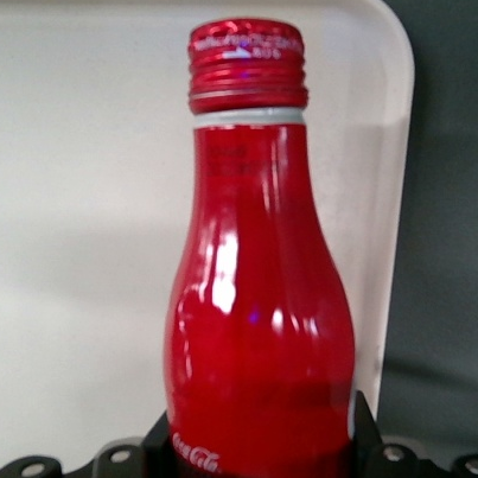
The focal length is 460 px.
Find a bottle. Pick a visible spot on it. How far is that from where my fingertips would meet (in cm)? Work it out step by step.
Where the fingertips would meet: at (264, 412), depth ≈ 15.5 cm
Bottle: at (260, 337), depth ≈ 10.7 cm
Ahead = object depth − fingertip depth = 10.7 − 15.5 = -4.8 cm
Right of the fingertips ≈ 0.2 cm
Down from the fingertips ≈ -3.4 cm
Straight-line distance = √(ahead² + right² + down²) = √((-4.8)² + 0.2² + (-3.4)²) = 5.9 cm
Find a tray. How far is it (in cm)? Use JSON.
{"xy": [52, 147], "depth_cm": 21.0}
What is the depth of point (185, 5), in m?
0.192
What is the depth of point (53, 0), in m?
0.201
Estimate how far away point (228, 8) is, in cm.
18.8
